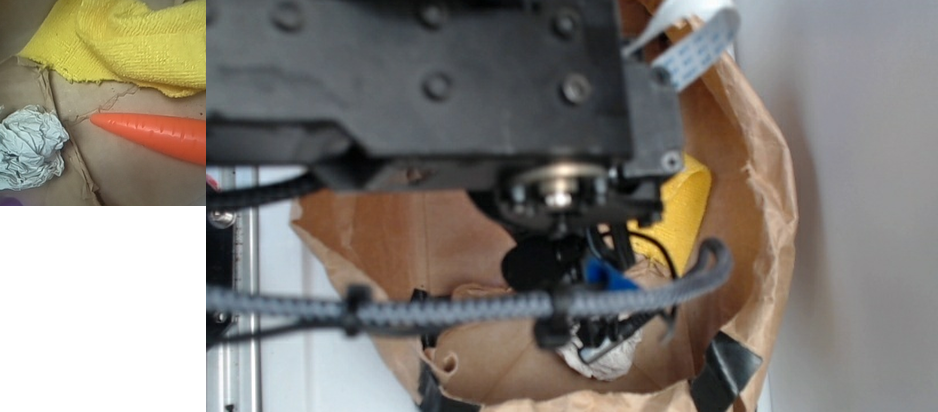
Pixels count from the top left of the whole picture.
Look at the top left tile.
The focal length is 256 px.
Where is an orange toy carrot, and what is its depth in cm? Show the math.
Location: (172, 137)
Edges: (183, 159), (189, 119)
Apparent span = √((189 − 183)² + (159 − 119)²) = 40 px
Real span ≈ 2.9 cm
Distance = focal length × real span / apparent span = 256 × 2.9 / 40 = 18.6 cm
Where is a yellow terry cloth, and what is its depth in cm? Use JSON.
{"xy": [153, 47], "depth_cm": 15.3}
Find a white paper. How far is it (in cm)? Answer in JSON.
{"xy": [18, 145], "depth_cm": 14.8}
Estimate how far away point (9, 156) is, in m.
0.15
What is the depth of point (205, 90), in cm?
18.8
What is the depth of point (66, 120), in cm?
19.0
